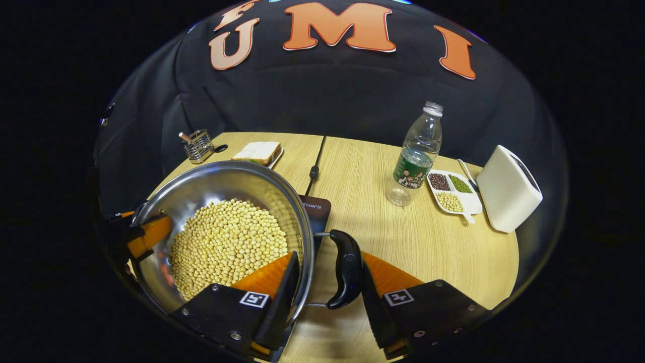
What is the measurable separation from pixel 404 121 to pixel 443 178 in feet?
0.944

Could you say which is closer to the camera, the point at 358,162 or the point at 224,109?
the point at 358,162

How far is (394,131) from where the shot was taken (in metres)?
0.546

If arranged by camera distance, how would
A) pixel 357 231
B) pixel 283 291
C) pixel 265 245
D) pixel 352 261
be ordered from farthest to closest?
1. pixel 357 231
2. pixel 265 245
3. pixel 352 261
4. pixel 283 291

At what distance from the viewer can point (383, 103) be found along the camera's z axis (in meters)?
0.473

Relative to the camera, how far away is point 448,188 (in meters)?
0.328

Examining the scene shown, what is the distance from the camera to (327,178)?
376 millimetres

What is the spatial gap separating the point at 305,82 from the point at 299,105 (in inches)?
4.23

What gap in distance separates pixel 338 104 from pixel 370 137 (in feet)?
0.640

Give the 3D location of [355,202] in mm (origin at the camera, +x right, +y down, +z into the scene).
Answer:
(64, 39, 324)

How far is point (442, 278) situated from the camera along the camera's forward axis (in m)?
0.179

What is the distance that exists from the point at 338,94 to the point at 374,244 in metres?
0.530

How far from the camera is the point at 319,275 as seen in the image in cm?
20.6

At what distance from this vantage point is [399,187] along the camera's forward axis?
0.287 meters

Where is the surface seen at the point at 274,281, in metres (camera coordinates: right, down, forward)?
(-0.031, 0.068, 0.082)

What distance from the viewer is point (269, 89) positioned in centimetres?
48.8

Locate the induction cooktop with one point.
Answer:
[317, 212]

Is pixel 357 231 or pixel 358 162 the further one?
pixel 358 162
